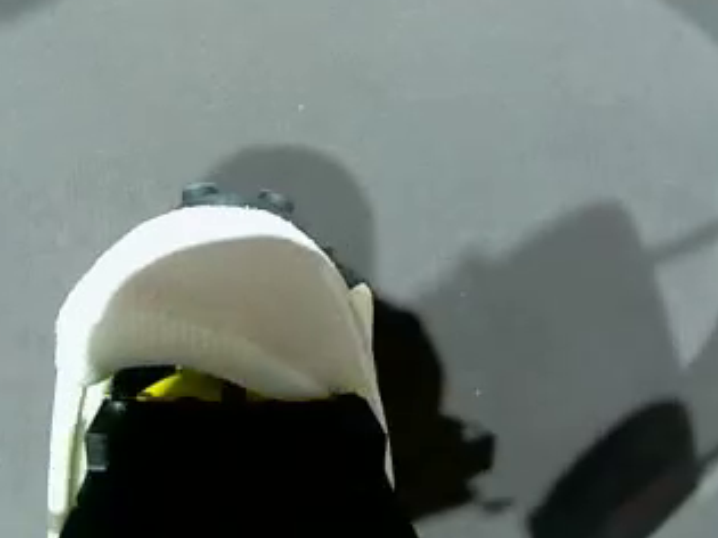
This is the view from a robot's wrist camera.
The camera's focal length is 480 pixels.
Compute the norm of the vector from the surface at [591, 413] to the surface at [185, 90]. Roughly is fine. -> 23 cm
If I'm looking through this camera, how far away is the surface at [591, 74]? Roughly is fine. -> 20 cm
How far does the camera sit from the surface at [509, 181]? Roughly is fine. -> 19 cm
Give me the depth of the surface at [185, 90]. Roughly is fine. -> 18 cm
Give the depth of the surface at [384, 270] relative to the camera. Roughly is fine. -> 19 cm
